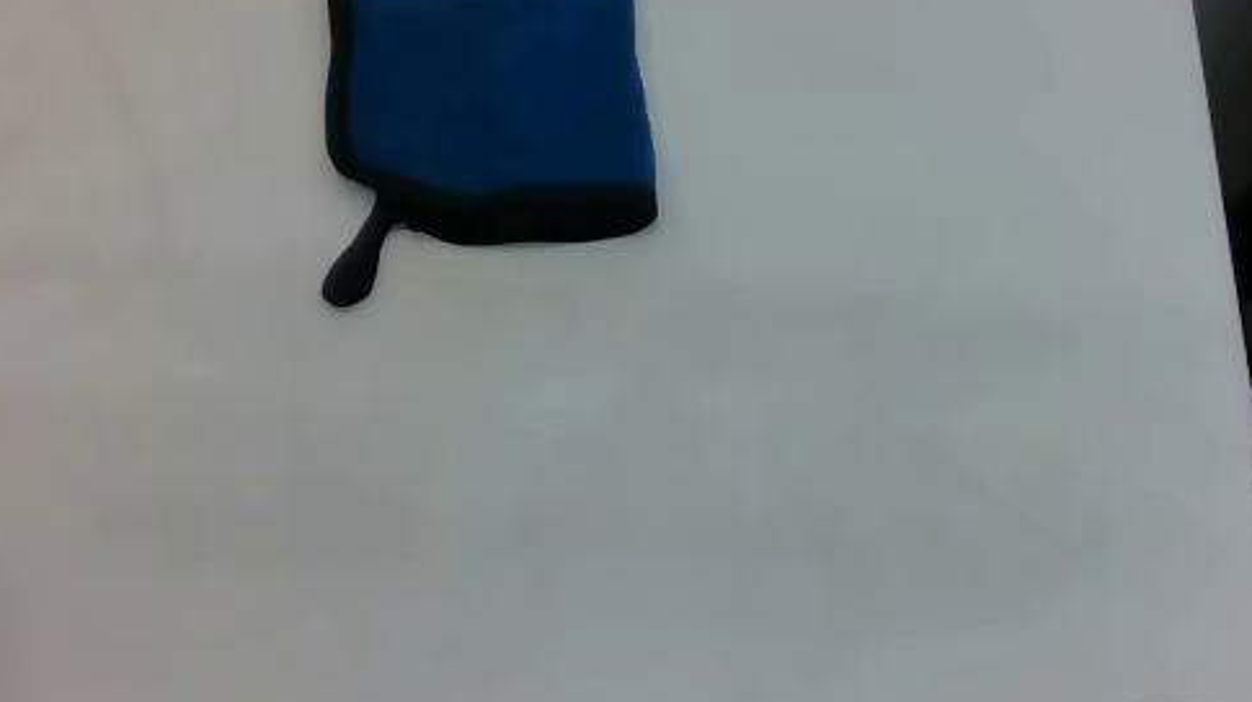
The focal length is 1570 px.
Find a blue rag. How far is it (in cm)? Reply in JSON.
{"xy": [486, 96], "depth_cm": 56.8}
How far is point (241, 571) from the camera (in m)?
0.48
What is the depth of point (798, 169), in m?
0.57
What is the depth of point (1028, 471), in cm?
51.6
